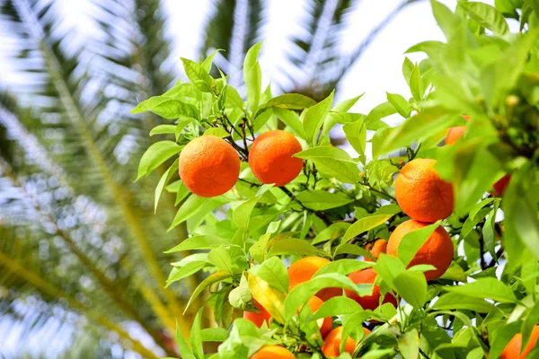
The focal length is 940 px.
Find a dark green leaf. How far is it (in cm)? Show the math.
Location: (485, 290)
Opposite edges: (444, 287), (514, 293)
Size in pixels = sqrt((514 - 444)**2 + (293 - 287)**2) = 70 px
True size ~ 7.0 cm
Distance from the camera = focal length * true size / size in pixels = 940 * 7.0 / 70 = 94.0 cm
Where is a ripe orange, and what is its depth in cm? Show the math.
Location: (423, 191)
Opposite edges: (405, 165), (442, 218)
Size in pixels = sqrt((442 - 405)**2 + (218 - 165)**2) = 65 px
True size ~ 7.2 cm
Distance from the camera = focal length * true size / size in pixels = 940 * 7.2 / 65 = 104.1 cm
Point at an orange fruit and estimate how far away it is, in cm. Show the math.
Location: (428, 249)
Opposite edges: (393, 231), (450, 261)
Size in pixels = sqrt((450 - 393)**2 + (261 - 231)**2) = 64 px
True size ~ 7.2 cm
Distance from the camera = focal length * true size / size in pixels = 940 * 7.2 / 64 = 105.8 cm
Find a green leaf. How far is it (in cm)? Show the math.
Location: (317, 286)
Opposite edges: (285, 301), (371, 286)
Size in pixels = sqrt((371 - 285)**2 + (301 - 286)**2) = 87 px
True size ~ 8.8 cm
Distance from the camera = focal length * true size / size in pixels = 940 * 8.8 / 87 = 95.1 cm
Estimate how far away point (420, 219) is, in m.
1.06
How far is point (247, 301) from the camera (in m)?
1.02
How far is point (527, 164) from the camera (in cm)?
81.1
